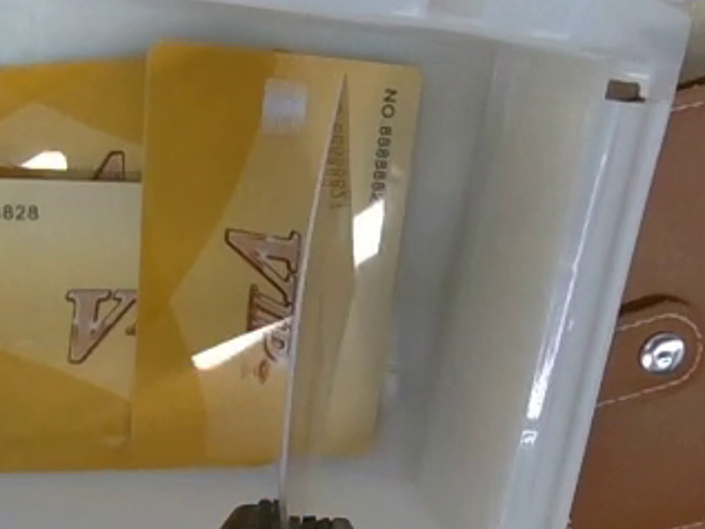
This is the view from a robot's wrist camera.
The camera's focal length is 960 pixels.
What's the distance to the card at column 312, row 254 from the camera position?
I'd estimate 19.0 centimeters.
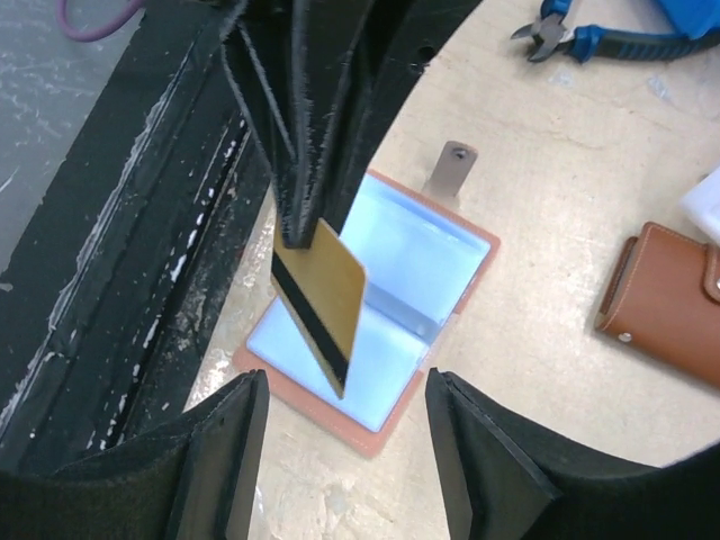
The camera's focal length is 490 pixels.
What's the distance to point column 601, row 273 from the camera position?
I'd estimate 31.7 centimeters.
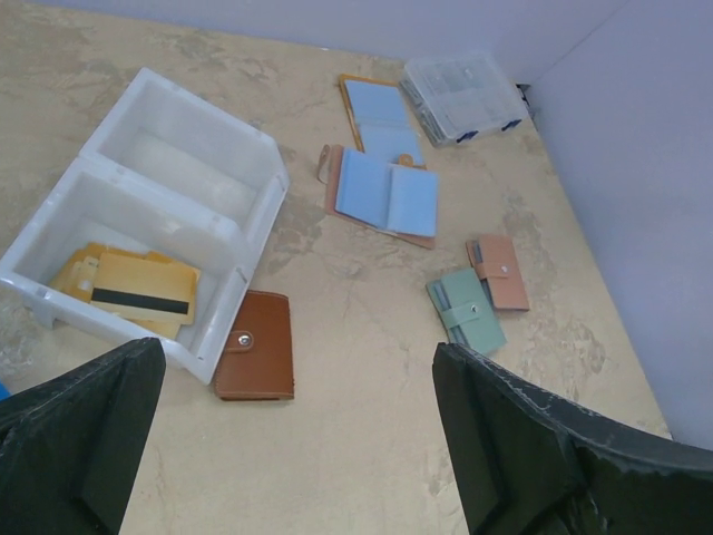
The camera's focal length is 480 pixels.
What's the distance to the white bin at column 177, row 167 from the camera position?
I'd estimate 50.6 centimeters.
